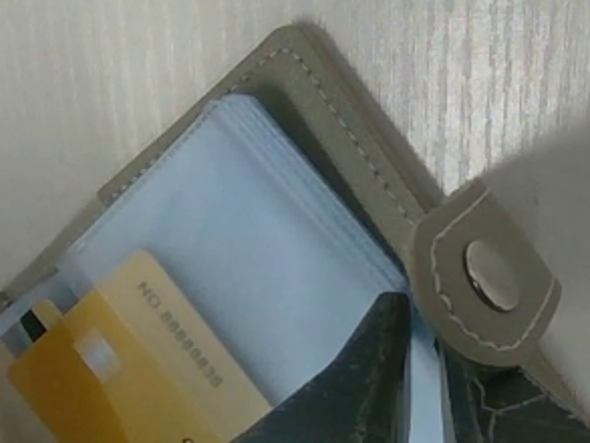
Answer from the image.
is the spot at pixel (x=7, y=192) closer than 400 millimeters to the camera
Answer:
Yes.
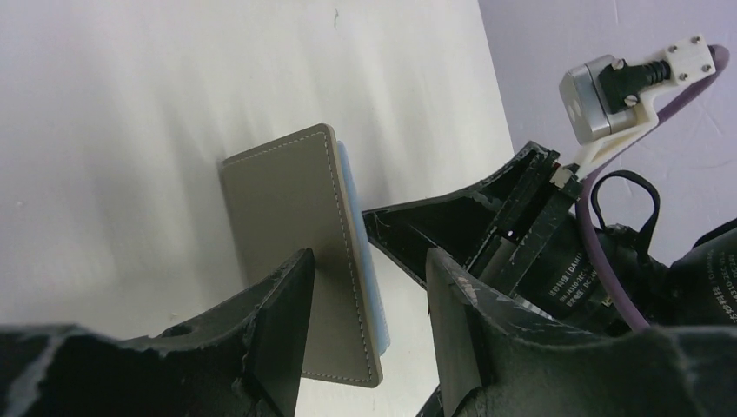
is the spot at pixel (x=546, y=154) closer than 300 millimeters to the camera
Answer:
Yes.
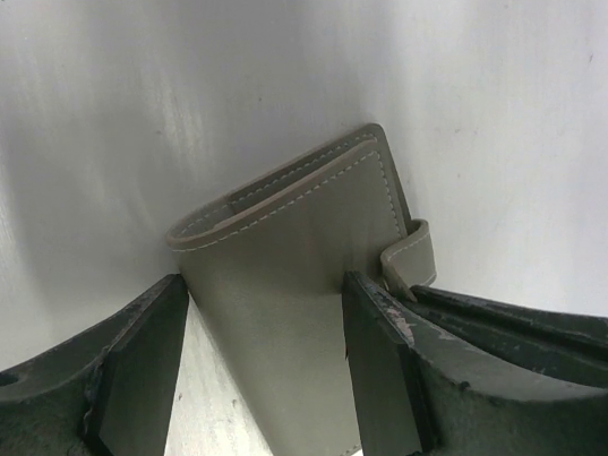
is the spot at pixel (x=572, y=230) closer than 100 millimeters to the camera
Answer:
No.
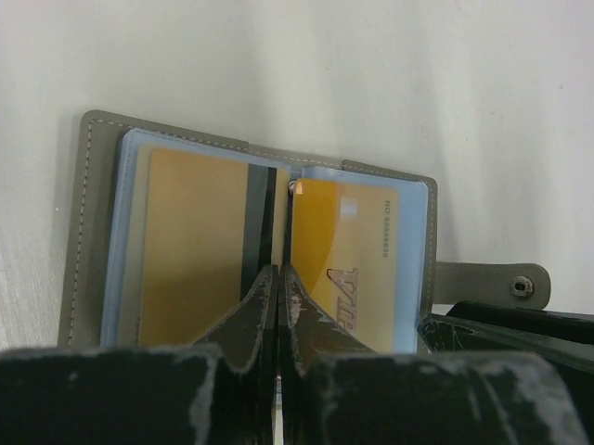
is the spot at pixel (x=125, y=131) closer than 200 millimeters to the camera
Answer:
Yes.
